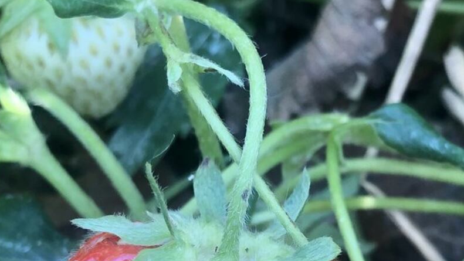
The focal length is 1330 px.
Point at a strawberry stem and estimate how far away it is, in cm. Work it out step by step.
Location: (251, 115)
Endpoints: (217, 10), (234, 256)
Size in pixels = sqrt((234 - 217)**2 + (256 - 10)**2) = 247 px
Real size ~ 2.6 cm
Depth = focal length * real size / size in pixels = 1330 * 2.6 / 247 = 14.0 cm
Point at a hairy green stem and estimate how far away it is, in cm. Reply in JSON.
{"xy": [282, 215], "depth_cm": 14.2}
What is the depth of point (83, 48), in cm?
18.3
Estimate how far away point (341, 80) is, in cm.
20.5
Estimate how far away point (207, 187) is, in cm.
14.7
